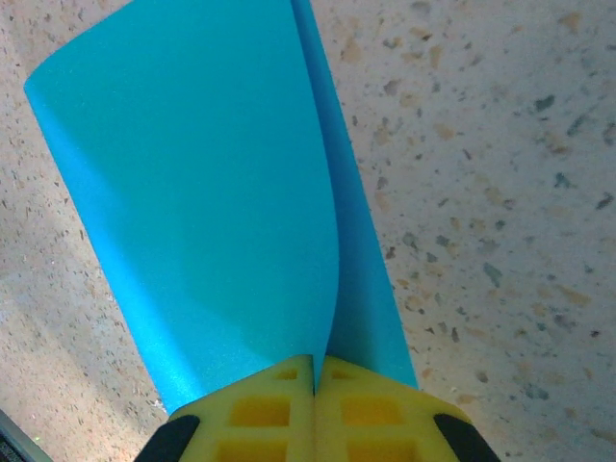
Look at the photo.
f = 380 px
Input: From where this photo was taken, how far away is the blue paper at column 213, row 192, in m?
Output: 0.094 m.
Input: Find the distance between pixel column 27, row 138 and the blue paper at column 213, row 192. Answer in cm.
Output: 10.8 cm.
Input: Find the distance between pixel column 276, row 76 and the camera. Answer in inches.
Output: 2.9 in.
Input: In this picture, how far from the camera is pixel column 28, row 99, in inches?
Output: 5.4 in.
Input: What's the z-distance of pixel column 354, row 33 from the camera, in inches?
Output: 2.6 in.
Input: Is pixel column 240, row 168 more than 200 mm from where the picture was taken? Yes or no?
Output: No.
